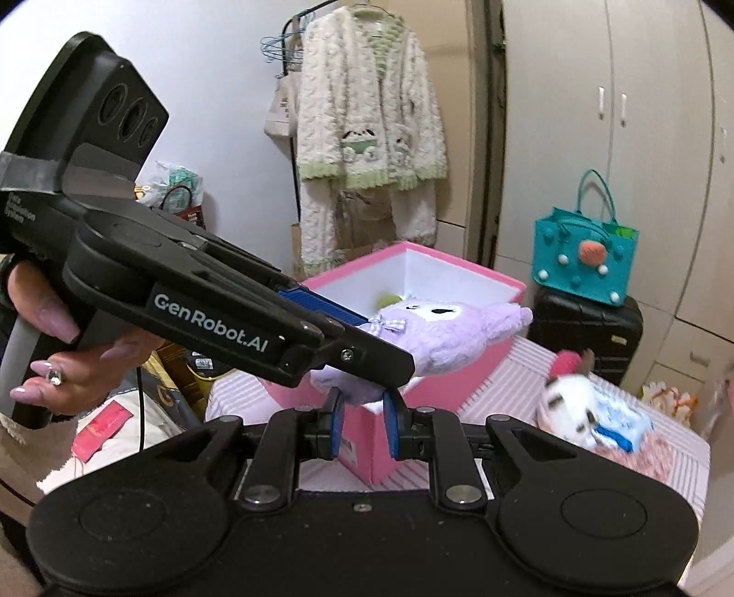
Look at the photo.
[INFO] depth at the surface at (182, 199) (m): 1.150
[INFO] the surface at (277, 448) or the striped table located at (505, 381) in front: surface at (277, 448)
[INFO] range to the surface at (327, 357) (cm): 11.5
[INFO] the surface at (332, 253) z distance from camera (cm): 116.0
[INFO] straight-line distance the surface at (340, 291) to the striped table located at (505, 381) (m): 0.249
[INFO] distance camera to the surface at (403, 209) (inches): 51.9
